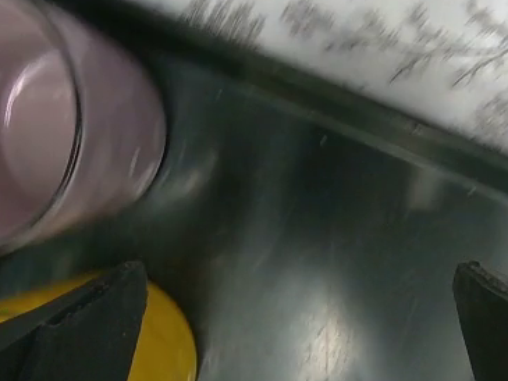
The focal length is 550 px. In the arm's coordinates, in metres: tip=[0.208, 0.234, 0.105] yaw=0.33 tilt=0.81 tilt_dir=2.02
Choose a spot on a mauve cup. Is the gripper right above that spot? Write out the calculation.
Mauve cup: at (9, 125)
Where the gripper would land: (330, 233)
Offset right in the picture ≈ -0.152 m
Offset up in the picture ≈ 0.051 m
Picture right, in the arm's axes = (cos(yaw), sin(yaw)) = (cos(0.33), sin(0.33)) = (0.946, 0.324)
Picture up, in the arm's axes = (-sin(yaw), cos(yaw)) = (-0.324, 0.946)
Move = offset right * picture right + offset up * picture up = -0.152 * (0.946, 0.324) + 0.051 * (-0.324, 0.946) = (-0.160, -0.001) m
Target = tip + move = (0.208, 0.234) + (-0.160, -0.001) = (0.048, 0.233) m
Length of the move = sqrt((-0.160)^2 + (-0.001)^2) = 0.160 m
Lined up (within 0.02 m)? 0.160 >= 0.02, so no
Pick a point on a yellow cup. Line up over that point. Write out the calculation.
Yellow cup: at (163, 367)
Where the gripper would land: (330, 233)
Offset right in the picture ≈ -0.061 m
Offset up in the picture ≈ -0.048 m
Picture right, in the arm's axes = (cos(yaw), sin(yaw)) = (cos(0.33), sin(0.33)) = (0.946, 0.324)
Picture up, in the arm's axes = (-sin(yaw), cos(yaw)) = (-0.324, 0.946)
Move = offset right * picture right + offset up * picture up = -0.061 * (0.946, 0.324) + (-0.048) * (-0.324, 0.946) = (-0.042, -0.065) m
Target = tip + move = (0.208, 0.234) + (-0.042, -0.065) = (0.166, 0.169) m
Length of the move = sqrt((-0.042)^2 + (-0.065)^2) = 0.077 m
Already lined up (within 0.02 m)? 0.077 >= 0.02, so no
